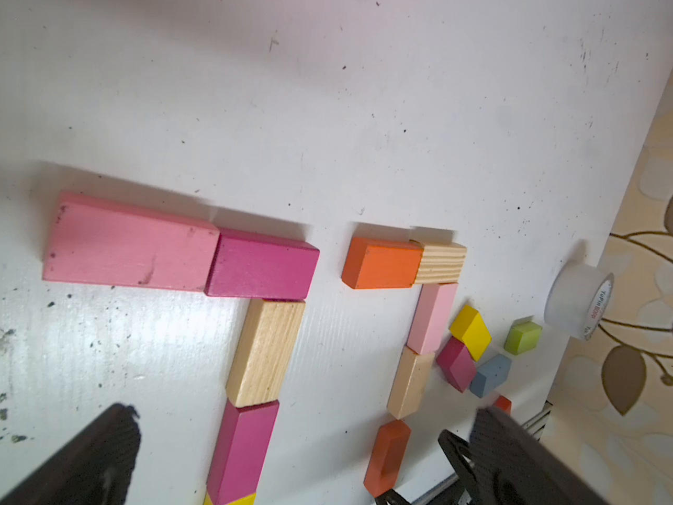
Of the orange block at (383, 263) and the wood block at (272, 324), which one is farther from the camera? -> orange block
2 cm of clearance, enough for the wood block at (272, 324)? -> No.
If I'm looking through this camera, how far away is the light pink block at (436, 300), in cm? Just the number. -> 28.5
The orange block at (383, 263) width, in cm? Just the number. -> 3.1
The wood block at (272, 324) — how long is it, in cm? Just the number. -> 5.9
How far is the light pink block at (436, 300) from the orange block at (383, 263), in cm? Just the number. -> 8.4
